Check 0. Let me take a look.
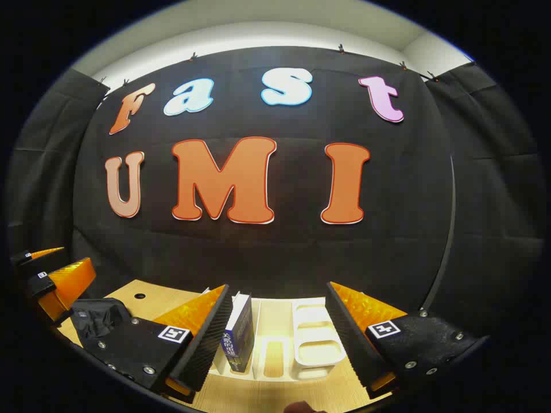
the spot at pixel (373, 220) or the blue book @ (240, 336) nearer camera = blue book @ (240, 336)
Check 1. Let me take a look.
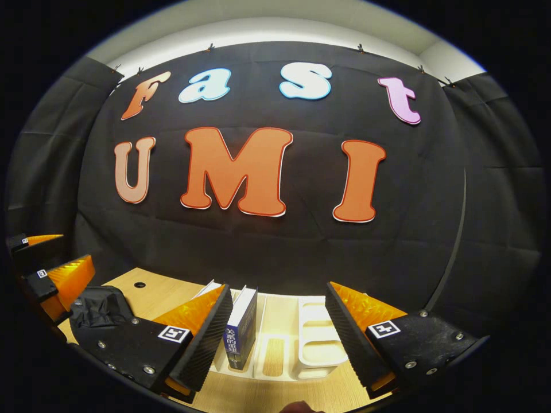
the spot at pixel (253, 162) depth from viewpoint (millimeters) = 579
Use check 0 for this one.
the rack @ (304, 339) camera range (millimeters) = 284
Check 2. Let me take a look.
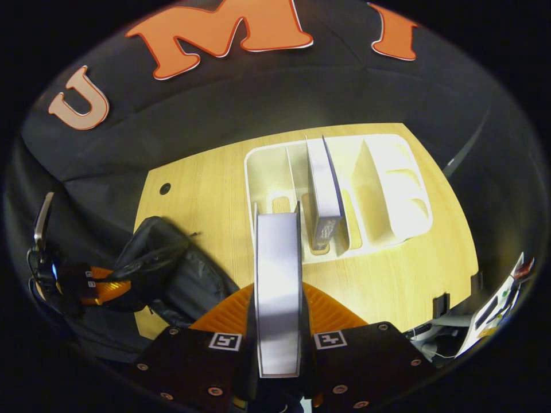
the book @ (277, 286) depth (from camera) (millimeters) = 117
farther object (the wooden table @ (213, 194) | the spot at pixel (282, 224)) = wooden table @ (213, 194)
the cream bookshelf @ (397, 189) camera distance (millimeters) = 293
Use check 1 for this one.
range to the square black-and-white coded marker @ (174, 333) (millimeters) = 60
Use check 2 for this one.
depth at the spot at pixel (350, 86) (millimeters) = 384
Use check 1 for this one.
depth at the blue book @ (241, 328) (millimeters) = 256
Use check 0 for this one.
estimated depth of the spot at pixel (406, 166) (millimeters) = 595
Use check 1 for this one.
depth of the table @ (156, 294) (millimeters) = 549
